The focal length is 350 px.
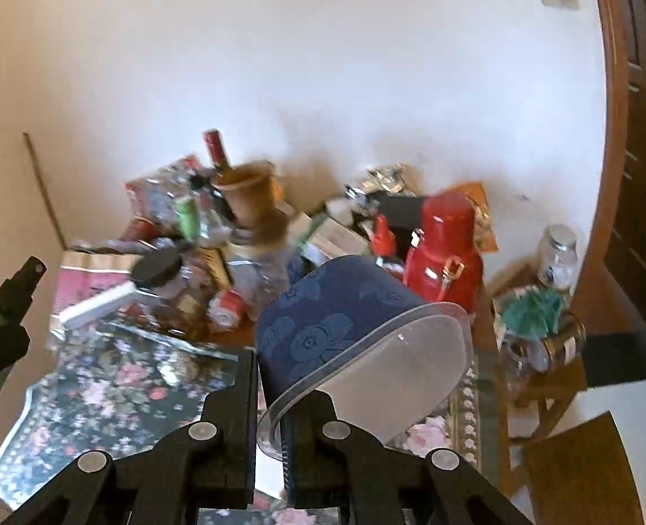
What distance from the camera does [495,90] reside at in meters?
0.58

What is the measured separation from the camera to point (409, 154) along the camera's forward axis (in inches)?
27.52

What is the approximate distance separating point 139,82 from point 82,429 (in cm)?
74.6

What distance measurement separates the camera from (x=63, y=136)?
757 mm

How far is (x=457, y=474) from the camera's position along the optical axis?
68 millimetres

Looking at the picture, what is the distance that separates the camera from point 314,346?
0.338 feet

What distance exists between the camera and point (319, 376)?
95mm

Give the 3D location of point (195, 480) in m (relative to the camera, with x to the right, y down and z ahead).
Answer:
(-0.026, 0.049, 0.063)

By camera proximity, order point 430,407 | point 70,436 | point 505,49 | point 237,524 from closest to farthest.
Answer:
1. point 430,407
2. point 237,524
3. point 70,436
4. point 505,49

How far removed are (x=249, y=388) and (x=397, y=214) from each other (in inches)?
17.16

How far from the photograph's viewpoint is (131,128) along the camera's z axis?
73.7 centimetres

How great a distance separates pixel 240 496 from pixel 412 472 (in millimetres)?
41

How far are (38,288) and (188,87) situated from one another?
798 mm

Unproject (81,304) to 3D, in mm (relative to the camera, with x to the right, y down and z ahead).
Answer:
(-450, 78, 545)

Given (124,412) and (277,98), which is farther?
(277,98)

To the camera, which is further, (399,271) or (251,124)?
(251,124)

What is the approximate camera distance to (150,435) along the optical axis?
40.8 cm

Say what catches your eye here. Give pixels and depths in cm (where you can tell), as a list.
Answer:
- stool [578,475]
- empty blue flower-patterned tub [345,333]: 10.2 cm
